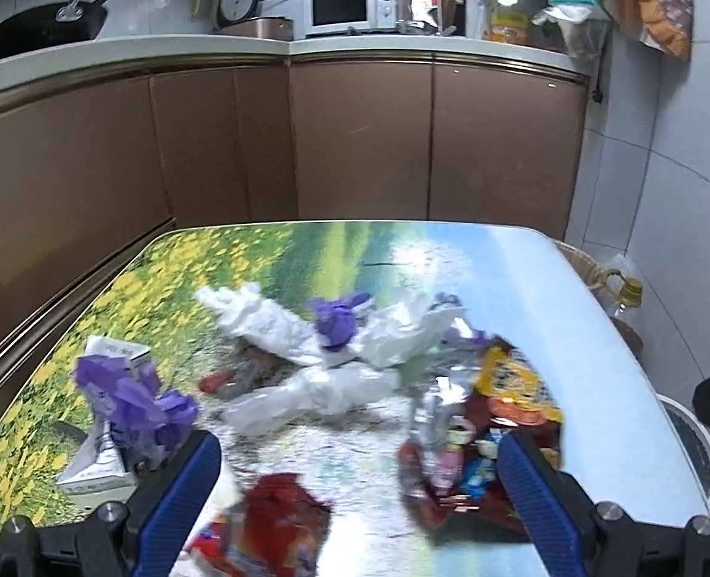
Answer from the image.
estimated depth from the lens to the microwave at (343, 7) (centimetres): 131
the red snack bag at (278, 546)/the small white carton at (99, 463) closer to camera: red snack bag
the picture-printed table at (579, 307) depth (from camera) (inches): 13
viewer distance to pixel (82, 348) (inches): 12
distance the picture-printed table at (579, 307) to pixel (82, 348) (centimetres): 51
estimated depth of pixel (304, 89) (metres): 1.07
